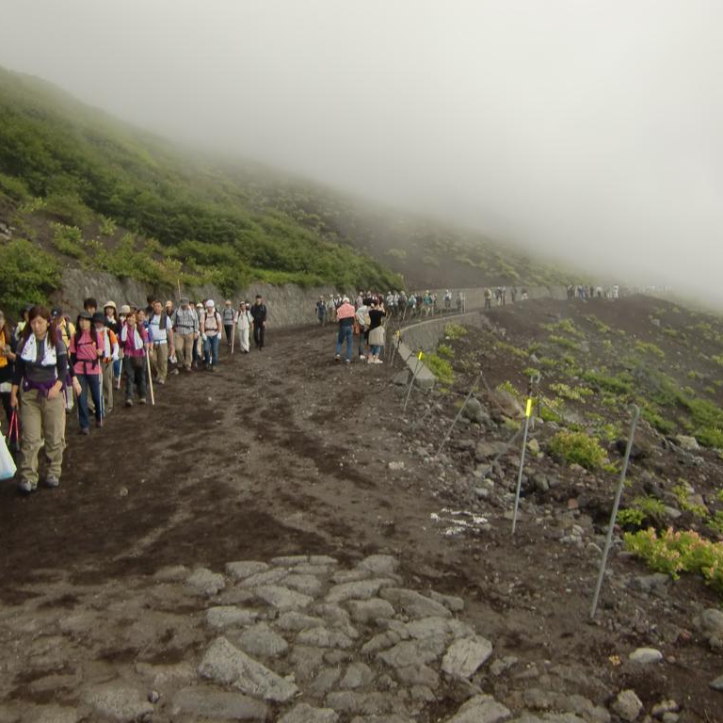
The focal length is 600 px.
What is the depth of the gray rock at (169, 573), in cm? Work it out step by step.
Edge pixels: (153, 576), (189, 572)
True span ≈ 35.4 cm
Span in pixels = √((189 − 153)² + (576 − 572)²) = 36 px
Distance from the camera = focal length × true span / span in pixels = 600 × 35.4 / 36 = 590.0 cm
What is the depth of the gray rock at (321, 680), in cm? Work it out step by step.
Edge pixels: (336, 667), (313, 696)
True span ≈ 26.0 cm
Span in pixels = √((336 − 313)² + (696 − 667)²) = 37 px
Distance from the camera = focal length × true span / span in pixels = 600 × 26.0 / 37 = 421.6 cm
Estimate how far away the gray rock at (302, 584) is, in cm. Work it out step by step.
Edge pixels: (284, 580), (321, 591)
True span ≈ 37.8 cm
Span in pixels = √((321 − 284)² + (591 − 580)²) = 39 px
Distance from the camera = focal length × true span / span in pixels = 600 × 37.8 / 39 = 581.5 cm
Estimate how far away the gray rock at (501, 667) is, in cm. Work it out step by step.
Edge pixels: (489, 674), (516, 656)
True span ≈ 24.9 cm
Span in pixels = √((516 − 489)² + (674 − 656)²) = 32 px
Distance from the camera = focal length × true span / span in pixels = 600 × 24.9 / 32 = 466.9 cm
